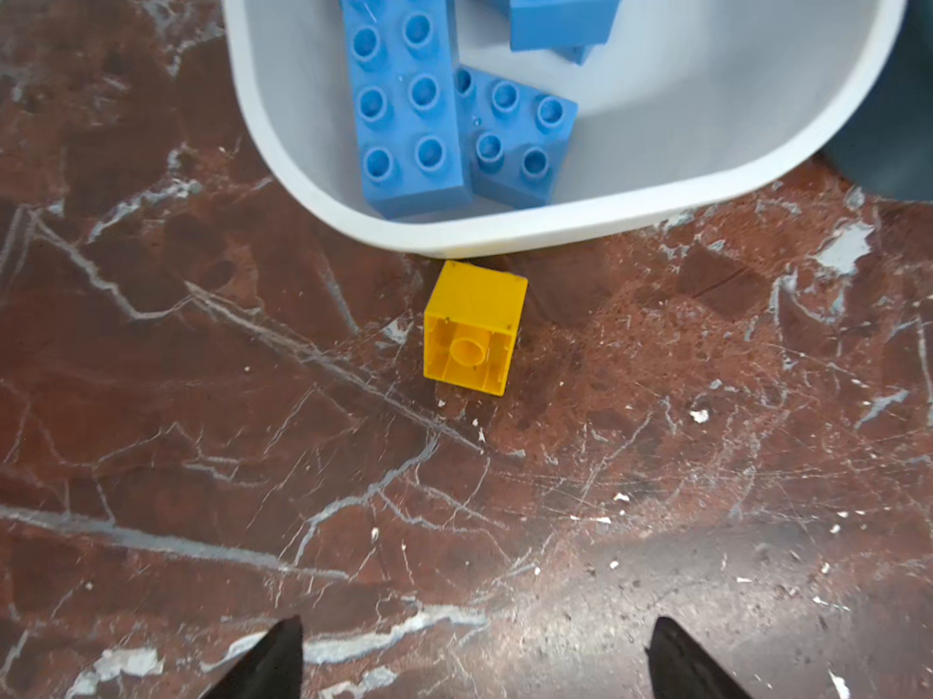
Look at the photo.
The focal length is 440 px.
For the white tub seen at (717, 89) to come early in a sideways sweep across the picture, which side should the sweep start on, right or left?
right
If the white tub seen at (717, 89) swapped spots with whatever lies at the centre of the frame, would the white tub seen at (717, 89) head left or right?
left
